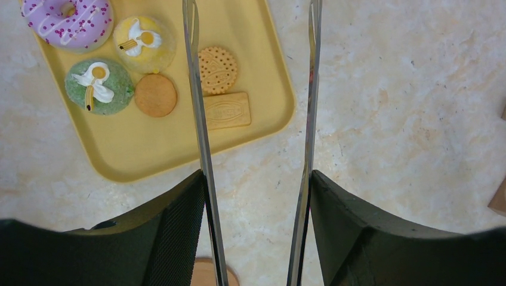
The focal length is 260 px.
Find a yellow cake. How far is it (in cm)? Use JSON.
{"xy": [144, 41], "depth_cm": 22.8}
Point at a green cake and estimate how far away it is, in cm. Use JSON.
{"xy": [99, 72], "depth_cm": 22.3}
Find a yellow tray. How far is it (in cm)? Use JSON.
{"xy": [138, 145], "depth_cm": 27.0}
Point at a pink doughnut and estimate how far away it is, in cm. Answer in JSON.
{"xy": [78, 32], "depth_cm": 22.1}
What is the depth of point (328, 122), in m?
0.305
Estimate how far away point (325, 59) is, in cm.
29.6
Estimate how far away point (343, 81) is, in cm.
30.2
